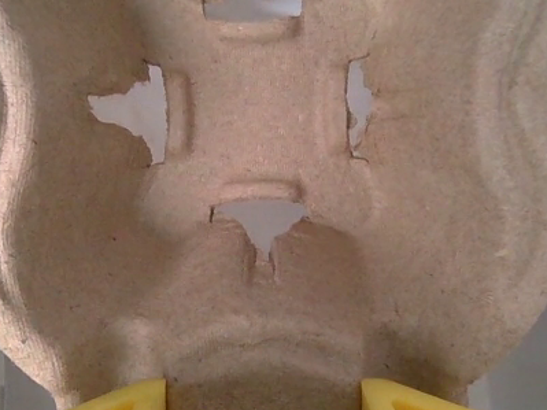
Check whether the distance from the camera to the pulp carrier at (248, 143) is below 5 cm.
Nope

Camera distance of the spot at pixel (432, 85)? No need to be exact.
10 cm

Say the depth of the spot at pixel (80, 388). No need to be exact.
9 cm

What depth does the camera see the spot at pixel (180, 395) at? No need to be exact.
9 cm

